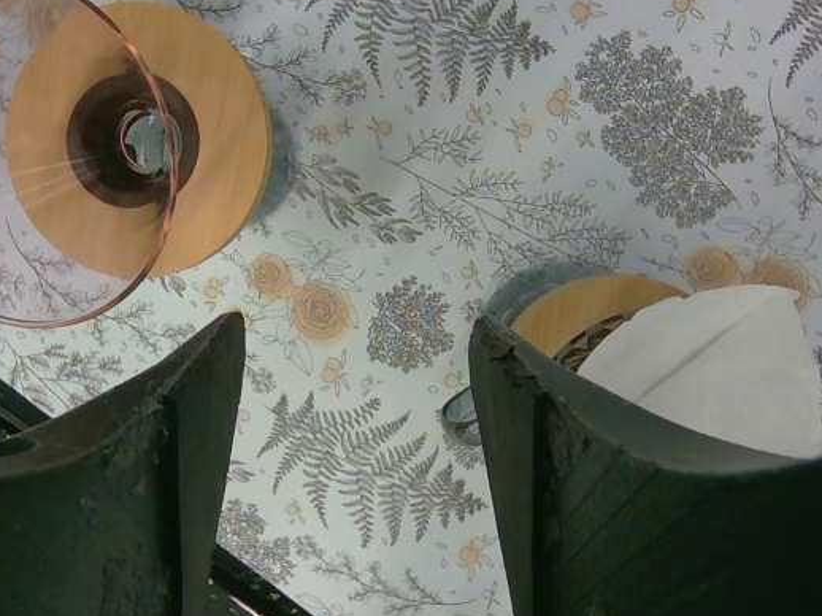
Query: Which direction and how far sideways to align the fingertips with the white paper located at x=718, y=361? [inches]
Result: 5.2 right
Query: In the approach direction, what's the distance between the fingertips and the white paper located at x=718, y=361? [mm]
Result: 31
